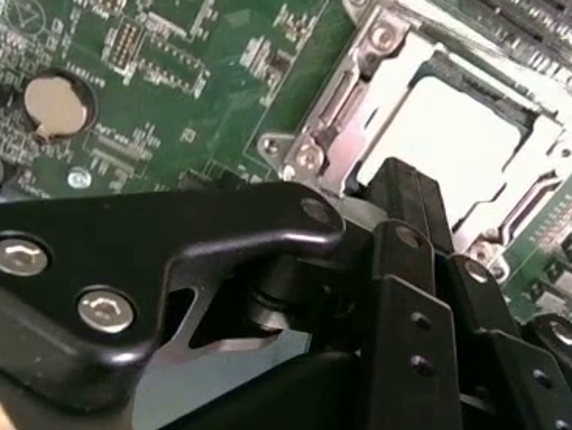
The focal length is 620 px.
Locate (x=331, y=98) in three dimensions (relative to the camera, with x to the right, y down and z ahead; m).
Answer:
(0.014, -0.036, 0.194)

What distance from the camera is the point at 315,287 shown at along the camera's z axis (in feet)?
0.370

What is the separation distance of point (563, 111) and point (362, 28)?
0.069m

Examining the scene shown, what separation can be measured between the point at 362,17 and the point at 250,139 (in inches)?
2.14

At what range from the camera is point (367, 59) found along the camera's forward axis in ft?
0.622

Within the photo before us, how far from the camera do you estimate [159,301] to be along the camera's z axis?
0.079m

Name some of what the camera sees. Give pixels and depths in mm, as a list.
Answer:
- cpu (449, 134): 191 mm

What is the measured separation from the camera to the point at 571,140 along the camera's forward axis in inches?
7.50

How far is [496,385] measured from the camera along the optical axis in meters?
0.087

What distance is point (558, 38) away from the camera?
179 millimetres

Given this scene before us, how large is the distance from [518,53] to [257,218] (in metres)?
0.121

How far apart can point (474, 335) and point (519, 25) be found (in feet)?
0.385

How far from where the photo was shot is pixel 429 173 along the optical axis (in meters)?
0.198

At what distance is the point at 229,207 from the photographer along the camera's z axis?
10.3 centimetres

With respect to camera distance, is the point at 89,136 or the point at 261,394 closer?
the point at 261,394

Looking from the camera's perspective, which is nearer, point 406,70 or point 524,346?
point 524,346

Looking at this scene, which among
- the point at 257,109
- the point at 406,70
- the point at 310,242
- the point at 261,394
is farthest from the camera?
the point at 257,109

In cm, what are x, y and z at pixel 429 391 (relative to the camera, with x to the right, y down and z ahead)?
(1.8, 2.2, 7.6)
